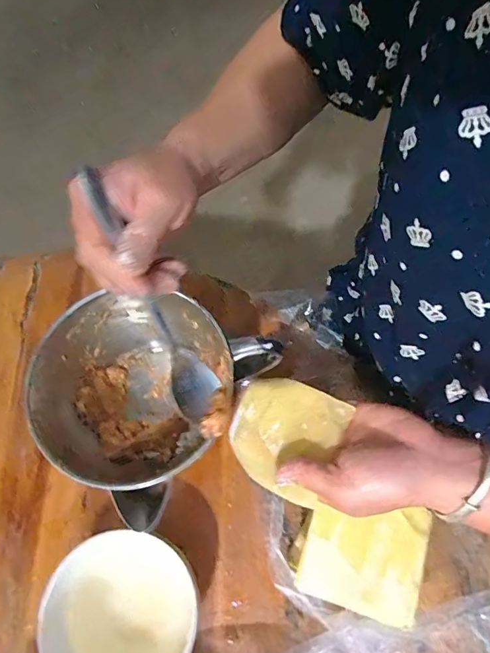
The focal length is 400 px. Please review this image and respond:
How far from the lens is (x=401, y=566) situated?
0.959 feet

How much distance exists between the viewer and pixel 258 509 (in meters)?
0.37

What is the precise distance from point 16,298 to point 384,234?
40.5 centimetres

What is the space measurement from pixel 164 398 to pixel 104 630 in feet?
0.64

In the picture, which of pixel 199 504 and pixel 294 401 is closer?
pixel 294 401

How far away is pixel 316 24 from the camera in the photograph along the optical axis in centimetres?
29.8

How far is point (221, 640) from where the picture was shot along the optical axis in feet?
1.08

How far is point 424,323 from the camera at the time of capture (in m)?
0.24

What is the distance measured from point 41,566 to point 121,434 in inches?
5.28

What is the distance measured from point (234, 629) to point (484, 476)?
0.24 m

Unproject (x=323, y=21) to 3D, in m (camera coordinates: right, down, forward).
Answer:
(0.055, -0.215, 0.291)

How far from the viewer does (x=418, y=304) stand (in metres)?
0.23

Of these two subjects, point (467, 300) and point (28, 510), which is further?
point (28, 510)

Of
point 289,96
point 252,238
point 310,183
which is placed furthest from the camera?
point 310,183

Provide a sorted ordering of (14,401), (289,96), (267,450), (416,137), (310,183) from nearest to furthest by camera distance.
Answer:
(416,137)
(267,450)
(289,96)
(14,401)
(310,183)

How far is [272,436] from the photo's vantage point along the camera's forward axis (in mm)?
307

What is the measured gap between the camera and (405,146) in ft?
0.70

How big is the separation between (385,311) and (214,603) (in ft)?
0.94

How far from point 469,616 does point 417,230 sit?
12.83 inches

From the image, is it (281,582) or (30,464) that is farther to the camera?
(30,464)

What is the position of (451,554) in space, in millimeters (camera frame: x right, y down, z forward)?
(179, 198, 342)

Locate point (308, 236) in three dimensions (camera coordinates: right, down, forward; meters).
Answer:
(0.176, -0.251, 1.132)

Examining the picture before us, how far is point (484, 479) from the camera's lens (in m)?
0.24
